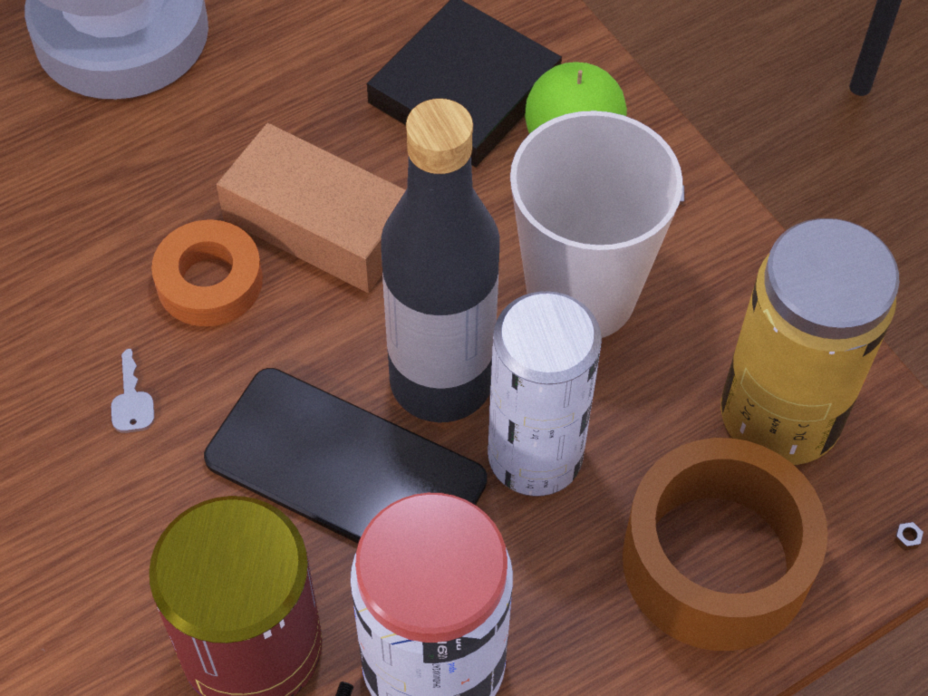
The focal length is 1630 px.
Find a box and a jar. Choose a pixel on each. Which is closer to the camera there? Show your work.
Box: pixel (465, 72), depth: about 102.5 cm
Jar: pixel (809, 337), depth: about 79.6 cm
Depths: 79.6 < 102.5
Answer: jar
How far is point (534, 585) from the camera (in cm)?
87.2
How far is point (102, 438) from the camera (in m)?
0.915
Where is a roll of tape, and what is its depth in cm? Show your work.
Pixel: (214, 297)
Edge pixels: (154, 282), (259, 264)
Apparent size = sqrt((259 - 154)^2 + (282 - 264)^2) = 107 px
Actual size: about 6.1 cm
Distance = focal length * actual size / apparent size = 1630 * 6.1 / 107 = 92.9 cm
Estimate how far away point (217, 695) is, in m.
0.812
